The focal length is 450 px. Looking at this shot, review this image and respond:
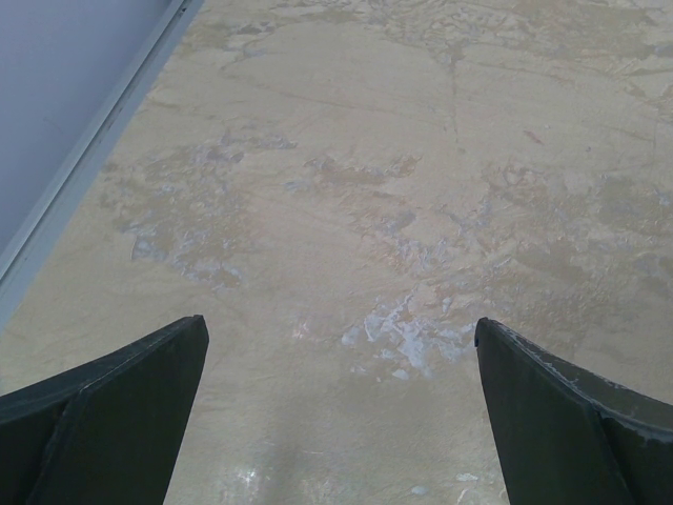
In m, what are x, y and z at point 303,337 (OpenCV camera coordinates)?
(-0.017, 0.044, 0.238)

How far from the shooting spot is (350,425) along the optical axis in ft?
0.701

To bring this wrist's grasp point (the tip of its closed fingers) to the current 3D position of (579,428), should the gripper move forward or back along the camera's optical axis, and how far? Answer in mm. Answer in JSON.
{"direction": "back", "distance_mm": 72}

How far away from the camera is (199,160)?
11.98 inches

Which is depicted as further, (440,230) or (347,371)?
(440,230)

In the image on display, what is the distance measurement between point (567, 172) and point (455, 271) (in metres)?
0.105

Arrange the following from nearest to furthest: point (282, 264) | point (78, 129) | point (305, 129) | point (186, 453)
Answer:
point (186, 453), point (282, 264), point (305, 129), point (78, 129)

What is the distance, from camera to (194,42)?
0.369 m

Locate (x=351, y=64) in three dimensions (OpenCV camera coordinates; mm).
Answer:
(12, -142, 343)

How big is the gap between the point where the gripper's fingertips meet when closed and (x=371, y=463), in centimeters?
9.2

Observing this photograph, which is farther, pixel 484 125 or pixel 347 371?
pixel 484 125

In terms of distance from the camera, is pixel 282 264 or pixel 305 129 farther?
pixel 305 129

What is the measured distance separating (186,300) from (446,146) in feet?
0.616

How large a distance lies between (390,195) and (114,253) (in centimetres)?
16.8

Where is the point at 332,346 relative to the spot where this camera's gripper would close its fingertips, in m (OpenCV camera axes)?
(-0.002, 0.023, 0.085)

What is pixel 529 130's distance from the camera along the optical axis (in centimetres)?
29.8

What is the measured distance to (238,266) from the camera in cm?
26.2

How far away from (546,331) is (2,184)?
35.7cm

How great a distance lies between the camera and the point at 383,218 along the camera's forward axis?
27.1 cm

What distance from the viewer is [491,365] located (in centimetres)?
12.8

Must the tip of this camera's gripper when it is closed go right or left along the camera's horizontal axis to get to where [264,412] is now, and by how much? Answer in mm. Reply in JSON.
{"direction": "left", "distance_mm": 35}

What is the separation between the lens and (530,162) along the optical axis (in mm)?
285

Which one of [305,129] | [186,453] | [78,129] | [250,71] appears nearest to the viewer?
[186,453]

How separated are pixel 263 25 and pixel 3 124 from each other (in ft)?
0.659

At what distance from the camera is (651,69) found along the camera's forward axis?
0.320 metres

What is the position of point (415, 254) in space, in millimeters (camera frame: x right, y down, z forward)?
(46, 1, 257)

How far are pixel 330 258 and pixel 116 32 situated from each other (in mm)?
297
